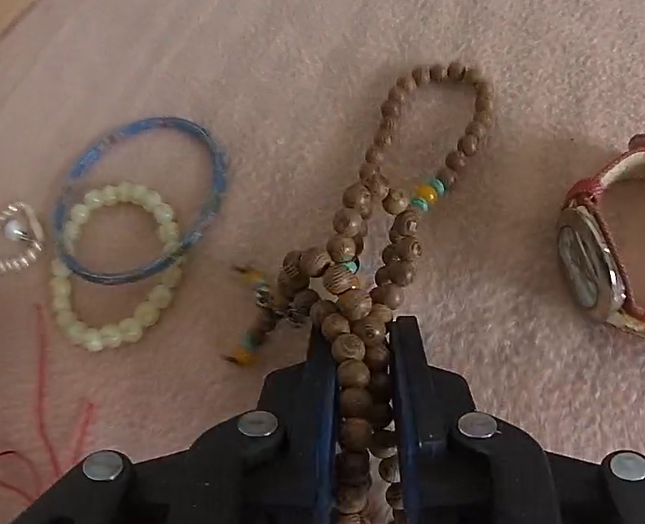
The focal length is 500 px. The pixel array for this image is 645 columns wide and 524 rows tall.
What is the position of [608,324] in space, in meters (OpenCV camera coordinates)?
(0.080, 0.020, 0.124)

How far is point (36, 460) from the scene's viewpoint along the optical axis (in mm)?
144

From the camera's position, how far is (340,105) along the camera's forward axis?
0.550ft

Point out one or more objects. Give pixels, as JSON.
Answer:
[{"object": "brown wooden bead necklace", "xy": [394, 194]}]

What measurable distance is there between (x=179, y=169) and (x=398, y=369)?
114 millimetres

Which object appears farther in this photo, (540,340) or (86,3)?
(86,3)

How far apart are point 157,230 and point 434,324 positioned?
96 mm

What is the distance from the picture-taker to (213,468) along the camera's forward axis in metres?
0.07

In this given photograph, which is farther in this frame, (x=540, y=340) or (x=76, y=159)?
(x=76, y=159)

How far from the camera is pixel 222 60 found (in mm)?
188

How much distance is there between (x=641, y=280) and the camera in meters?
0.12

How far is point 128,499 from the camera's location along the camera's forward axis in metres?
0.07

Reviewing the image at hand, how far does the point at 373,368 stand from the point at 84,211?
0.13 m

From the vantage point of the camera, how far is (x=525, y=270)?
0.14 meters

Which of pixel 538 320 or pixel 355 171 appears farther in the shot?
pixel 355 171

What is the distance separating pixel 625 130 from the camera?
14.2cm

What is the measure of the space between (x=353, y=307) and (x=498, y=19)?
0.13 m

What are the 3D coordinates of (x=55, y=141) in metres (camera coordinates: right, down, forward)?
(-0.118, -0.049, 0.193)
